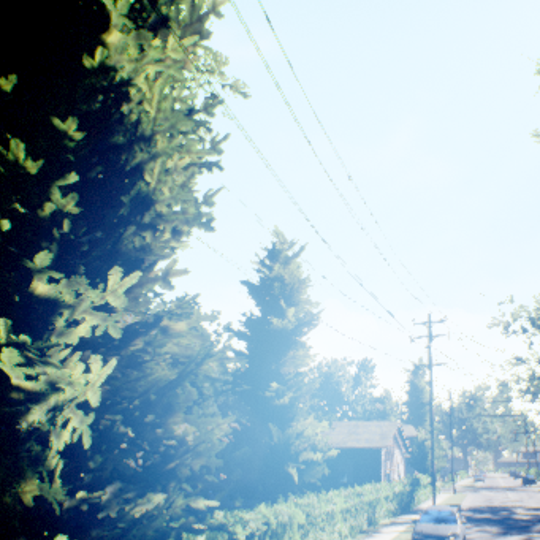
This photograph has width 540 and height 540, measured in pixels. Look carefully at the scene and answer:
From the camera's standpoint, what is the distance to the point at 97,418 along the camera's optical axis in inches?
261

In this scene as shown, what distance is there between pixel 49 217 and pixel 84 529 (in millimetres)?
4207

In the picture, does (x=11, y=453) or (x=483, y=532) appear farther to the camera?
(x=483, y=532)

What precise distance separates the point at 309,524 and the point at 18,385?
46.5 feet

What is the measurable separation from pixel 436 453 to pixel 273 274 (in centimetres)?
2731

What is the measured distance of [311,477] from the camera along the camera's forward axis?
32.2 meters

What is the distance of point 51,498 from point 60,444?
2.77ft

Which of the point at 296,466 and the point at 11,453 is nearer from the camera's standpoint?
the point at 11,453

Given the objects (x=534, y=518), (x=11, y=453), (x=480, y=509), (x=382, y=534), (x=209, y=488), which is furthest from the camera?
(x=480, y=509)

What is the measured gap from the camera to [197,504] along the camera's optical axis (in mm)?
7089

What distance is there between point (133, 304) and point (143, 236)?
1.24 meters

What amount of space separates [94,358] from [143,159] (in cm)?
390

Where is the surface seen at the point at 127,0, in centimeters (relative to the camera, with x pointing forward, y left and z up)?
(855, 204, 399)

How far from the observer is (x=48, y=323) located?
24.7 feet

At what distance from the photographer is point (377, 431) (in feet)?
124

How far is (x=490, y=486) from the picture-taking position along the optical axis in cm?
7081

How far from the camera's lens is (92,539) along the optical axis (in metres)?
6.36

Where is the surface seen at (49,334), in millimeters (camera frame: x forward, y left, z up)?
(7484, 2916, -939)

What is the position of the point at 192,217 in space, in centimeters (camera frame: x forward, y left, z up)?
(855, 116, 78)

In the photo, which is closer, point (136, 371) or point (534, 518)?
point (136, 371)

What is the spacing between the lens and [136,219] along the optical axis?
8.25 m

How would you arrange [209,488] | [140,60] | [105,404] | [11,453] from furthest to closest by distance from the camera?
1. [140,60]
2. [209,488]
3. [105,404]
4. [11,453]

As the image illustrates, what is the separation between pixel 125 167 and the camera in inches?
334
